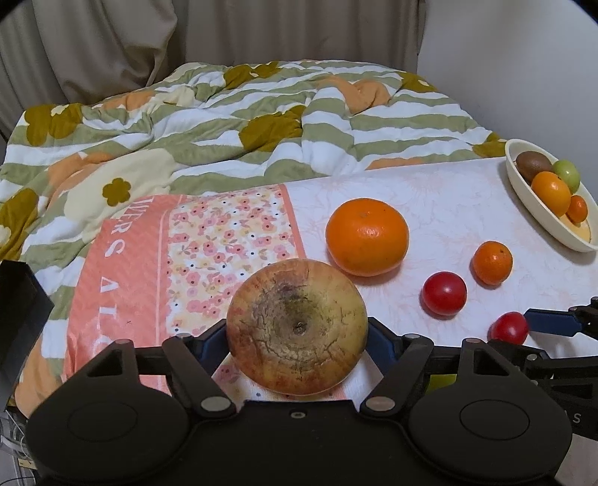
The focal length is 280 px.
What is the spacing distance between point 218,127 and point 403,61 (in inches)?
42.48

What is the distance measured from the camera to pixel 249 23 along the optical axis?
0.861 meters

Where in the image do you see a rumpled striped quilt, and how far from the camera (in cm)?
[232, 123], 61.9 cm

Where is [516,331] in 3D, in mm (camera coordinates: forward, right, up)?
(148, 154, -49)

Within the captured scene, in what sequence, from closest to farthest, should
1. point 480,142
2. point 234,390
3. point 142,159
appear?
1. point 234,390
2. point 142,159
3. point 480,142

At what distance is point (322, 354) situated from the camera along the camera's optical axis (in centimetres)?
11.6

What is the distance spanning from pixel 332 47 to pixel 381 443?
145.8cm

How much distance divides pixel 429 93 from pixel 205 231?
980 millimetres

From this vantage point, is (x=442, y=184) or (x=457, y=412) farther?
(x=442, y=184)

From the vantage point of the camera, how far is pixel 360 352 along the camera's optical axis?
0.405 ft

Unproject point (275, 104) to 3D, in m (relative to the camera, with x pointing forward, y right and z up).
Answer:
(0.685, -0.062, 0.433)

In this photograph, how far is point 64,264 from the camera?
1.390 feet

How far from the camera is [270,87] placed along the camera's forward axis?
76.9 cm

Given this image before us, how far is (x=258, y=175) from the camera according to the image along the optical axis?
1.709 ft

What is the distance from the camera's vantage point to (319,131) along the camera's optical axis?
533 millimetres

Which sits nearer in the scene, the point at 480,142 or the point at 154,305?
the point at 154,305

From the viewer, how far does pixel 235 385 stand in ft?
0.511

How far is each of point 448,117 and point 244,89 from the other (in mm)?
650
